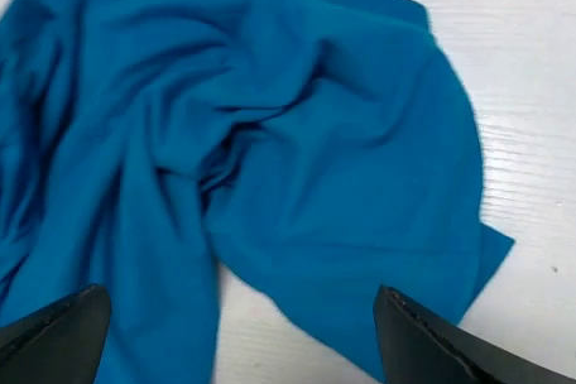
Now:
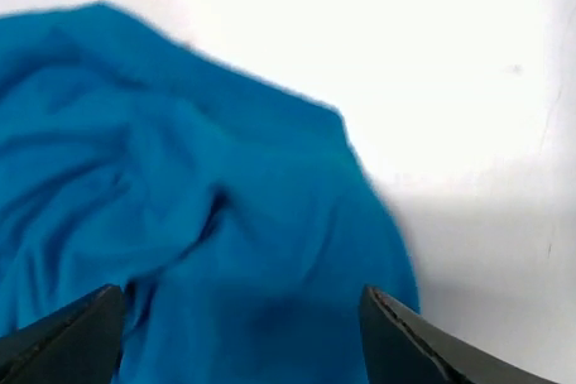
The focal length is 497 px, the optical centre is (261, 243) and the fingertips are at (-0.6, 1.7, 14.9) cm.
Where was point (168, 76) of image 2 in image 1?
out of view
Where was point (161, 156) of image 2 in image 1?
[272, 30]
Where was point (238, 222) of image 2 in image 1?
[334, 86]
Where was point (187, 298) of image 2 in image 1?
[279, 150]
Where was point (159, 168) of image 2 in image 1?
[270, 39]
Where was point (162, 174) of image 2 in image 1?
[270, 47]
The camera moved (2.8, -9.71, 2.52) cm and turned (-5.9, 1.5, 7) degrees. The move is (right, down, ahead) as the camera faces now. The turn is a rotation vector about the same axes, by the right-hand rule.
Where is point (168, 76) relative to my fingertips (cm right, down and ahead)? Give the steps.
Match in image 1: out of view, so can't triangulate
Depth ≈ 22.5 cm
Right of the camera = (x − centre x) × depth ÷ focal length = (168 − 261) × 22.5 ÷ 497 = -4.2 cm
Down from the camera = (y − centre y) × depth ÷ focal length = (76 − 243) × 22.5 ÷ 497 = -7.6 cm
Offset = (right, down, depth) − fingertips = (-4.2, -7.6, 22.5) − (-0.6, 1.7, 14.9) = (-3.6, -9.3, 7.6) cm
Between the fingers? no
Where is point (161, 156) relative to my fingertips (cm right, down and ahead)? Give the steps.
Match in image 1: (272, 30)
Lens distortion: small
Without the rotation = (272, 30) rotated by (5.9, -1.5, -7) degrees = (229, -33)
Shift in y = -33 − 156 = -189 px
Pixels from centre = -33 − 243 = -276 px
Depth = (focal length × move down − pixels from centre × move ahead) ÷ shift = (497 × (-9.71) − (-276) × 2.52) ÷ (-189) = (-4825.87 − (-695.52)) ÷ (-189) = -4130.35 ÷ (-189) = 21.9 cm
Right of the camera = (x − centre x) × depth ÷ focal length = (161 − 261) × 21.9 ÷ 497 = -4.4 cm
Down from the camera = (y − centre y) × depth ÷ focal length = (156 − 243) × 21.9 ÷ 497 = -3.8 cm
Offset = (right, down, depth) − fingertips = (-4.4, -3.8, 21.9) − (-0.6, 1.7, 14.9) = (-3.8, -5.5, 7.0) cm
Between the fingers? no
